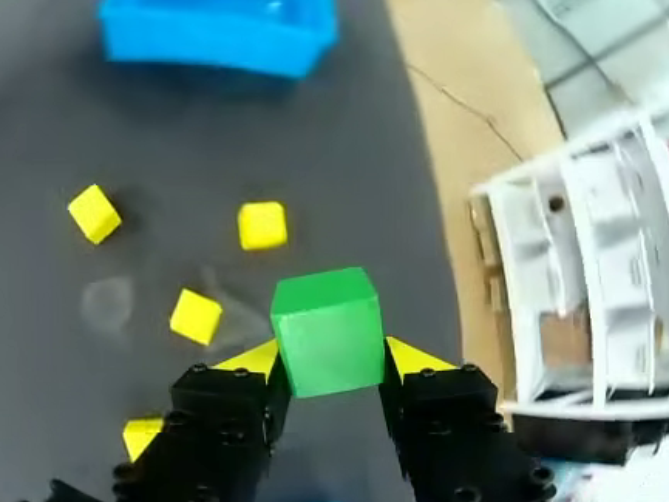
Estimate how far from the lens the spot at pixel <451, 16> is. -> 1797 mm, roughly.
In this picture, how far from the camera is the spot at pixel <294, 8>? -> Close to 335 mm.
Of the spot at pixel <428, 408> and the spot at pixel <522, 10>, which lies nearer to the camera? -> The spot at pixel <428, 408> is closer to the camera.
what depth is the spot at pixel <133, 189> at -> It's 234 mm away.
What's the straight distance from the spot at pixel <547, 297> over to the spot at pixel <522, 10>? -> I'd say 3247 mm.
From where this photo was taken, how far away is the spot at pixel <547, 297>? -> 1188 mm.
Could you work out the distance between the spot at pixel <428, 408> and the spot at pixel <130, 156>? -> Estimated: 284 mm.
What's the depth to the spot at pixel <130, 156>? -> Roughly 235 mm from the viewpoint.
